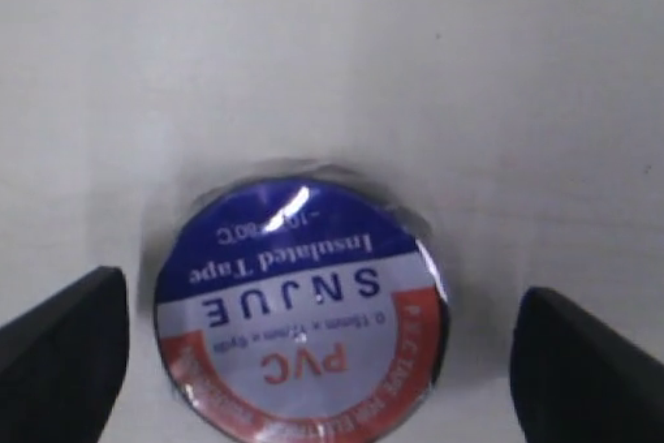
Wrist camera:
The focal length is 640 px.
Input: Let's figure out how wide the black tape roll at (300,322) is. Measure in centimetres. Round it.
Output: 5
